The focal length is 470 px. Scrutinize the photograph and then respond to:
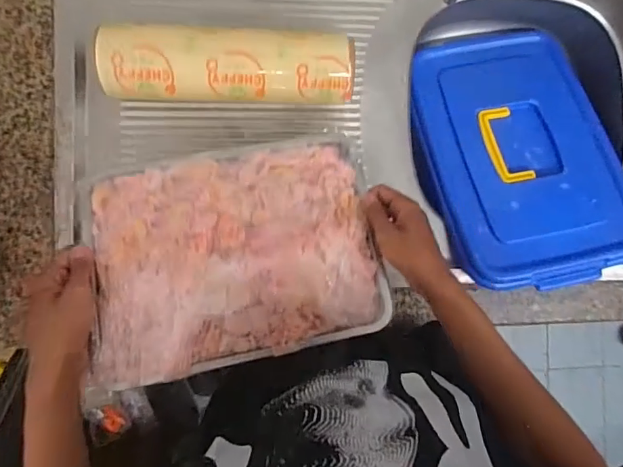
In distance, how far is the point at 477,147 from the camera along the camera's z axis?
704mm

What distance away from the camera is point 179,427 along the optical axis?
1105mm

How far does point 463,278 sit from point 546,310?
0.14m

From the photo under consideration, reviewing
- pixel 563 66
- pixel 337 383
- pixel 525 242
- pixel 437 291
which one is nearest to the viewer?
pixel 337 383

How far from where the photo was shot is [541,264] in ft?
2.15

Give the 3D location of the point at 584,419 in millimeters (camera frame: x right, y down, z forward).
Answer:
(932, 623, 1644)

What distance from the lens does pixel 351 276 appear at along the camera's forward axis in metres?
0.54

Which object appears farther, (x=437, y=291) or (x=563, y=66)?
(x=563, y=66)

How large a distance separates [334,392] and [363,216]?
22.2 centimetres

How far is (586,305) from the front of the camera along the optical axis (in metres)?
0.70

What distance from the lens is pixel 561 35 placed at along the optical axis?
715 millimetres

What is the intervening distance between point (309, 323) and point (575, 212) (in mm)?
422

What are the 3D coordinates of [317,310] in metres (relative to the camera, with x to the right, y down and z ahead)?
(0.008, 0.081, 0.528)

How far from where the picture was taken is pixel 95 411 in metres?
1.07

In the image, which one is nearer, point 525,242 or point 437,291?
point 437,291

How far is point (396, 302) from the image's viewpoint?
2.277ft

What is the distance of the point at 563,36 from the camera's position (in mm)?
714

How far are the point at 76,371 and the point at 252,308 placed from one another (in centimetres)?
17.5

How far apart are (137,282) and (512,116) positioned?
0.59 metres

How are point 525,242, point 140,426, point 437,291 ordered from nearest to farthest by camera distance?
point 437,291 < point 525,242 < point 140,426

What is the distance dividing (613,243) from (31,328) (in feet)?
2.33

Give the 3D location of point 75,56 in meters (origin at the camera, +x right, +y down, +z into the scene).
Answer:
(-0.312, -0.238, 0.626)
